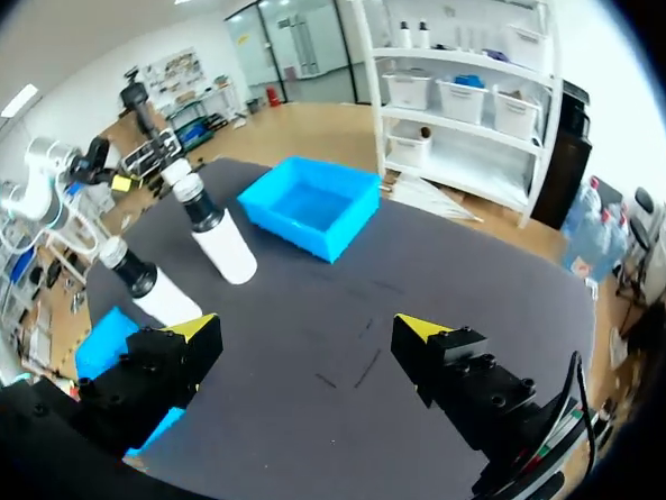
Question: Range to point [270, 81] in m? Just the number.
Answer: 3.64

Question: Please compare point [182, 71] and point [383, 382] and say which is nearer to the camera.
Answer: point [383, 382]

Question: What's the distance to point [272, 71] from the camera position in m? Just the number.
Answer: 3.42

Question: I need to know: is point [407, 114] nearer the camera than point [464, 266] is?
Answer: No.

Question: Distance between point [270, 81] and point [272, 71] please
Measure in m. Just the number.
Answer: 0.25

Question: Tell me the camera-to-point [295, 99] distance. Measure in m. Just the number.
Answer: 3.74

